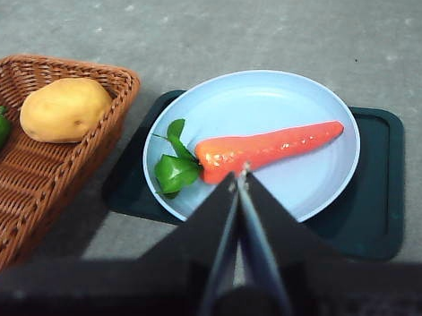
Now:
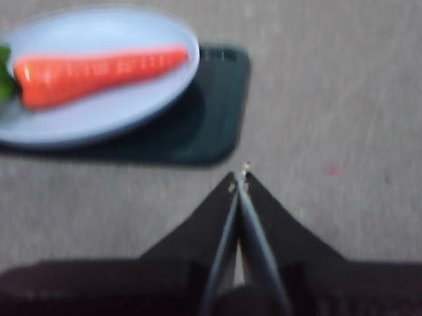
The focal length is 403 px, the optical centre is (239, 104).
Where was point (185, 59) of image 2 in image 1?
[341, 132]
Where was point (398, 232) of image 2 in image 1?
out of view
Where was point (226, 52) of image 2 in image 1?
[376, 115]
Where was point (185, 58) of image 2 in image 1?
[341, 131]
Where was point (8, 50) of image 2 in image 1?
[183, 124]
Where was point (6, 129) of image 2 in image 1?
[190, 200]
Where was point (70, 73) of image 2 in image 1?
[242, 153]
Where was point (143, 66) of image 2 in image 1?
[304, 141]
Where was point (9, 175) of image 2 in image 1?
hidden
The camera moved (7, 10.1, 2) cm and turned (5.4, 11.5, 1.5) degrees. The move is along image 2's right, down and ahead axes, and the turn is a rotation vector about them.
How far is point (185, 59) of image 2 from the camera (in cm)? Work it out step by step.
Same point in image 1: (341, 132)
Lens distortion: small
With the camera's turn undone = (341, 132) rotated by (-5.4, -11.5, -1.5) degrees = (260, 168)
Disparity in y = 168 - 59 = 109 px
Pixels from centre = 168 - 104 = 64 px
Depth = (focal length * move down - pixels from centre * move ahead) / disparity = (403 * 10.1 - 64 * 2) / 109 = (4070.3 - 128) / 109 = 3942.3 / 109 = 36.2 cm
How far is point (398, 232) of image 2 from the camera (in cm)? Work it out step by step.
Same point in image 1: out of view, so can't triangulate
Estimated depth ≈ 24.7 cm
